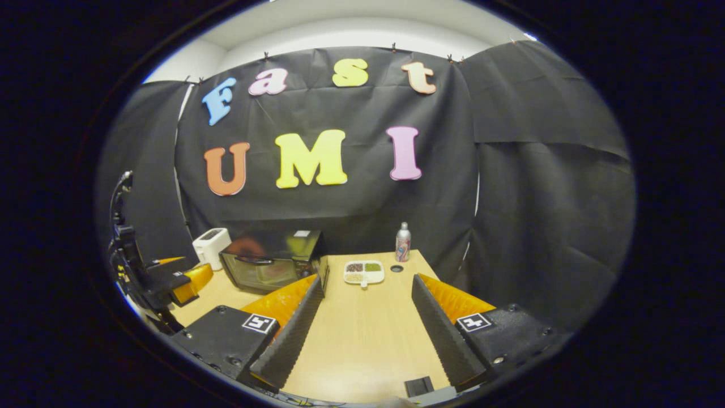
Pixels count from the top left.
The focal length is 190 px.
- So which is further, the oven at (x=267, y=266) or the spot at pixel (x=315, y=138)?
Options: the oven at (x=267, y=266) | the spot at pixel (x=315, y=138)
- the spot at pixel (x=315, y=138)
- What's the camera depth reading for the spot at pixel (x=467, y=90)?
Options: 0.76 m | 7.30 m | 3.44 m | 1.62 m
- 0.76 m
- Who is nearer to the camera, the metal bottle at (x=402, y=242) or the spot at pixel (x=296, y=205)?
Options: the spot at pixel (x=296, y=205) | the metal bottle at (x=402, y=242)
- the metal bottle at (x=402, y=242)
- How far does the camera sit from the spot at pixel (x=437, y=123)?
Options: 1.26 m | 0.80 m
- 0.80 m
- Distance of the spot at pixel (x=267, y=221) from the lens?
Options: 0.81 m | 0.25 m | 0.55 m | 0.37 m
- 0.81 m
